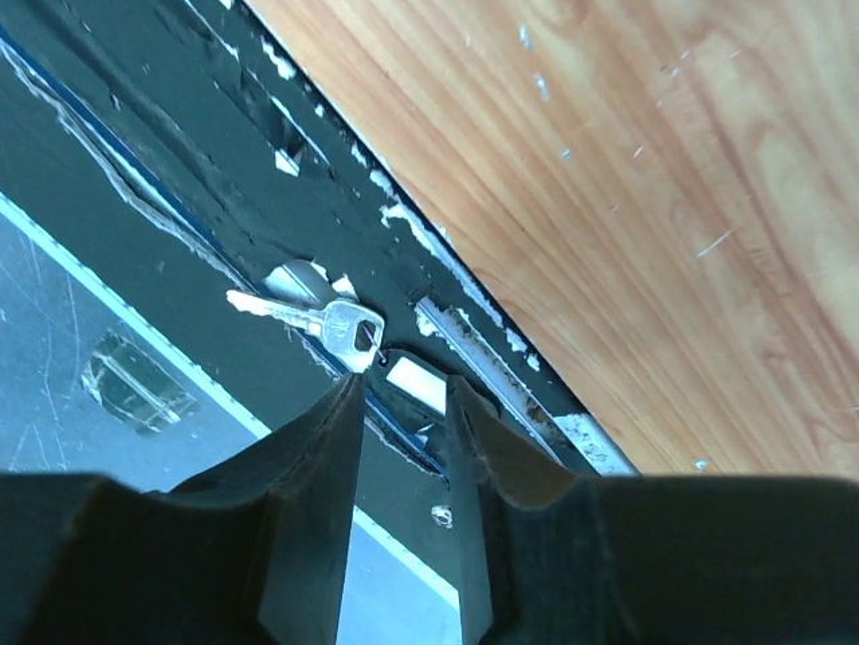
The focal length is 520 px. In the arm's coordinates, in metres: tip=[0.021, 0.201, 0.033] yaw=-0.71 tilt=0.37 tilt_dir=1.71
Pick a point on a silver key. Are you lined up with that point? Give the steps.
Silver key: at (346, 328)
Spot straight below the gripper: (427, 335)
Offset right in the image ≈ -0.027 m
Offset up in the image ≈ -0.002 m
Image right, in the arm's axes = (cos(yaw), sin(yaw)) = (cos(-0.71), sin(-0.71)) = (0.758, -0.652)
Image up, in the arm's axes = (-sin(yaw), cos(yaw)) = (0.652, 0.758)
Move = offset right × image right + offset up × image up = -0.027 × (0.758, -0.652) + (-0.002) × (0.652, 0.758) = (-0.022, 0.016) m
Goal = tip + move = (0.021, 0.201) + (-0.022, 0.016) = (-0.001, 0.217) m
Length of the move = √((-0.022)² + 0.016²) = 0.027 m
Lined up (within 0.02 m)? 0.027 ≥ 0.02, so no
